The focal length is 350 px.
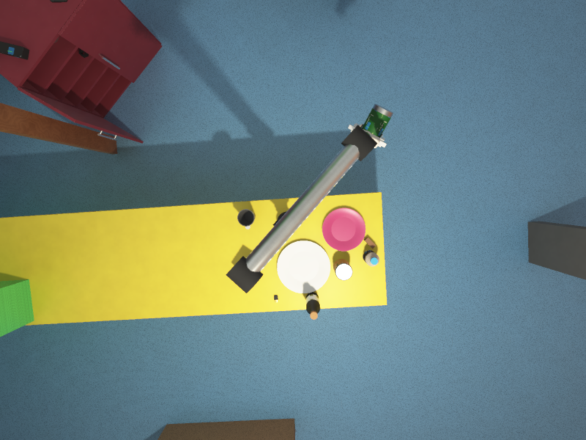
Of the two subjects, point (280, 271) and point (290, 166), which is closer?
point (280, 271)

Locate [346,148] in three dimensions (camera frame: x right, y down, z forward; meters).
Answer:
(0.138, -0.183, 0.902)

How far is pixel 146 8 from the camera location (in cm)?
218.9

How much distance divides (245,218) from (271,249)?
0.74 m

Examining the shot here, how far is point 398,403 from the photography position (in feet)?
7.65

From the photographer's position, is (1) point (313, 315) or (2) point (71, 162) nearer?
(1) point (313, 315)

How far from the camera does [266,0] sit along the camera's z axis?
2164 millimetres

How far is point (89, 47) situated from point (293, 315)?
6.148 ft

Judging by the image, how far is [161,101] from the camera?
222.9cm

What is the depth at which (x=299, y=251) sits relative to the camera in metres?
1.60

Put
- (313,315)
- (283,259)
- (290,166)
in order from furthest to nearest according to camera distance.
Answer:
(290,166) > (283,259) > (313,315)

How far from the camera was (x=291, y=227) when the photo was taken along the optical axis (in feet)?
2.89

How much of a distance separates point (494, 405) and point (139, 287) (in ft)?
7.64

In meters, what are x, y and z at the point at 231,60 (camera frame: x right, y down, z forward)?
(-0.382, -0.994, 2.197)

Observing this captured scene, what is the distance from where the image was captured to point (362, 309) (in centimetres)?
229.1

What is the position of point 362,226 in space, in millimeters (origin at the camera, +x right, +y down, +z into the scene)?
(308, 28, 1569)

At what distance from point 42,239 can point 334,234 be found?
4.421 ft

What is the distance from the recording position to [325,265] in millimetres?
1589

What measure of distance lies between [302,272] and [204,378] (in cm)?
128.2

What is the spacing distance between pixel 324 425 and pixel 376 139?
2.09 metres

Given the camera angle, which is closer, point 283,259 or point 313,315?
point 313,315

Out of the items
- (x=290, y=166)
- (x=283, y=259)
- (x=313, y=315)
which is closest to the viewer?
(x=313, y=315)

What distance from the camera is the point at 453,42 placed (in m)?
2.15
